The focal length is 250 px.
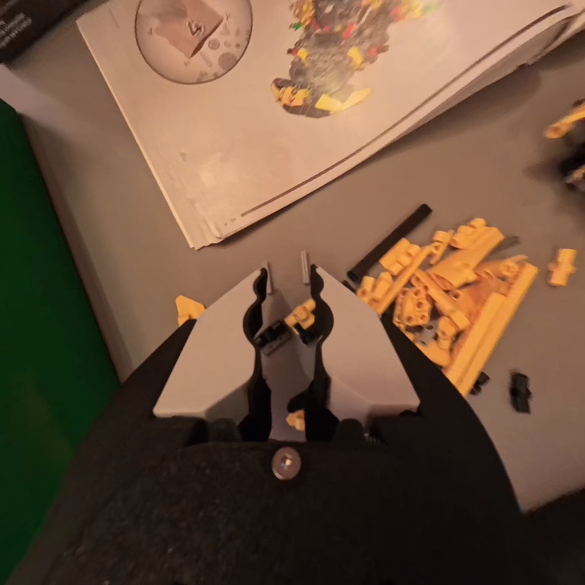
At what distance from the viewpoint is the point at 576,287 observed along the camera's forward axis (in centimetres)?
16.7

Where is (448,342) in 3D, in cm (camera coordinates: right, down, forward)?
(10.3, 3.3, 16.1)

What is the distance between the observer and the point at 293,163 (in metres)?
0.173

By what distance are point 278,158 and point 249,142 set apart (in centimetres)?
2.4

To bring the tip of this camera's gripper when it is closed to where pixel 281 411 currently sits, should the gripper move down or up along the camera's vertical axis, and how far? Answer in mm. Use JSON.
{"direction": "down", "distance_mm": 100}

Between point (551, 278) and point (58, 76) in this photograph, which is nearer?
point (551, 278)

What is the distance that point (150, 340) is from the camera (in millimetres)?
181

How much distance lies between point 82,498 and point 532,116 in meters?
0.286

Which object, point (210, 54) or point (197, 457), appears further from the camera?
point (210, 54)

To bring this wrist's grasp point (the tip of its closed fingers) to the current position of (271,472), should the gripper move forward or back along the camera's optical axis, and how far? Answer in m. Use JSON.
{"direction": "back", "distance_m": 0.104}

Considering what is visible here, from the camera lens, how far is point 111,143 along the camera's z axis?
18.2cm

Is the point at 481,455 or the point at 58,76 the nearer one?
the point at 481,455

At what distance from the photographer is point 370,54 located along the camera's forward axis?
0.517 ft

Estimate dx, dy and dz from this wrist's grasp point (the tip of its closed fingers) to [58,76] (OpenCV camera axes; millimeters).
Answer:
(-175, -148, 31)

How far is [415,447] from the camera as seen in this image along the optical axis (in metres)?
0.056

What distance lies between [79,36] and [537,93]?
33.0 cm

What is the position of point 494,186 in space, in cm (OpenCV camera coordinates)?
(13.9, -7.3, 16.9)

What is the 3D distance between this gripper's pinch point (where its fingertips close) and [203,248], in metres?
0.073

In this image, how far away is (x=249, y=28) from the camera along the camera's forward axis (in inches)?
6.85

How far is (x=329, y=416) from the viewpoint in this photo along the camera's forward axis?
16.9 centimetres

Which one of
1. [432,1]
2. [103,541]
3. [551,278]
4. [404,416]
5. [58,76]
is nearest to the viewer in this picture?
[103,541]

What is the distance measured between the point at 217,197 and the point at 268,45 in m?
0.112

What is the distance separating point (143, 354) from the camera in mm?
182

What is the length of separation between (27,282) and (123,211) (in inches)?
2.90

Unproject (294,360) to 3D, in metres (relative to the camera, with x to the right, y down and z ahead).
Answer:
(0.001, 0.049, 0.176)

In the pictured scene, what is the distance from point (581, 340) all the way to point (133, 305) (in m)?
0.315

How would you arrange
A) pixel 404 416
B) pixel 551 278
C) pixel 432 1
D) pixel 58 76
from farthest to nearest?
pixel 58 76 → pixel 551 278 → pixel 432 1 → pixel 404 416
